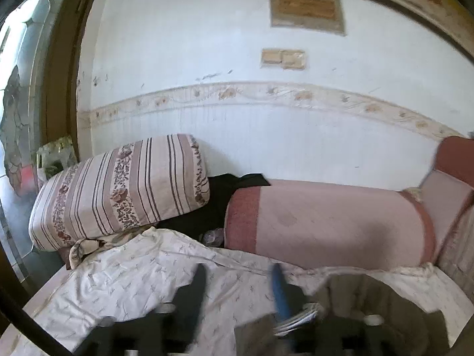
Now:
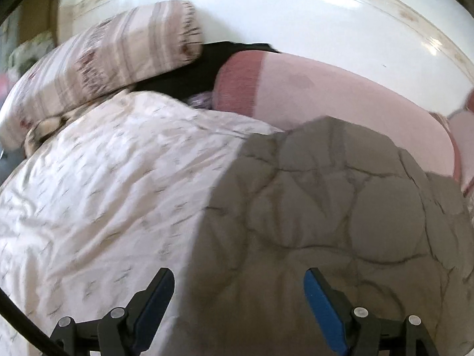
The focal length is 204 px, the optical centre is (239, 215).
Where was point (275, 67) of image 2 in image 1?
[270, 208]
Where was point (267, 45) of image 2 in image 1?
[261, 175]
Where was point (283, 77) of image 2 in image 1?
[275, 218]
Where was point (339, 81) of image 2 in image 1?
[318, 210]
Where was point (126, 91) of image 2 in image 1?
[153, 227]
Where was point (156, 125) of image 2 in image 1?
[185, 263]
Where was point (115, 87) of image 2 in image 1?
[145, 223]
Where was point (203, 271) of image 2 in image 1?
out of view
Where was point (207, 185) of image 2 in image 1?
[231, 313]
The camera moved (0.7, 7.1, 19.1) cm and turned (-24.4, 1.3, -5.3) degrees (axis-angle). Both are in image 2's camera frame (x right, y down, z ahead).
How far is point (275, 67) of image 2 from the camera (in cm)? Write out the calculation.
Match in image 1: (270, 208)
Lens distortion: too large to triangulate
Depth by eye ≈ 37.1 cm
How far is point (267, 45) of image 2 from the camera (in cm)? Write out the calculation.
Match in image 1: (261, 175)
Lens distortion: too large to triangulate
Depth by eye ≈ 47.7 cm
